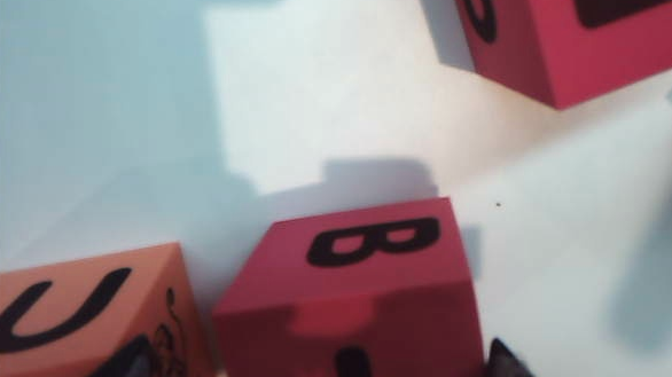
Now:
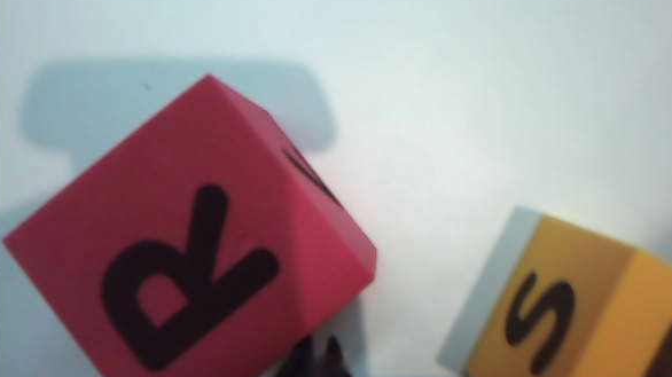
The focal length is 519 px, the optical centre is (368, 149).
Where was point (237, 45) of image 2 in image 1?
out of view
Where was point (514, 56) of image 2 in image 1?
out of view
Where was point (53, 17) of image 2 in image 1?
out of view
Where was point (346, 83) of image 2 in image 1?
out of view
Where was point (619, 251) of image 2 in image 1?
out of view
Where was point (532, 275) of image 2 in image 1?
out of view
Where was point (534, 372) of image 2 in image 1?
out of view
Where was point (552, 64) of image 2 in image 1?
out of view
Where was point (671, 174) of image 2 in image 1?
out of view
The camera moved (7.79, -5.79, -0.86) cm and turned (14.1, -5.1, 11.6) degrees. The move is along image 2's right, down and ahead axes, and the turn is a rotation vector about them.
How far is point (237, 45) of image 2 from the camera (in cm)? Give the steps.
In image 1: out of view, so can't triangulate
Estimated depth ≈ 15.0 cm
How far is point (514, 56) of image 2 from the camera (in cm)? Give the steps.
In image 1: out of view, so can't triangulate
Estimated depth ≈ 15.3 cm
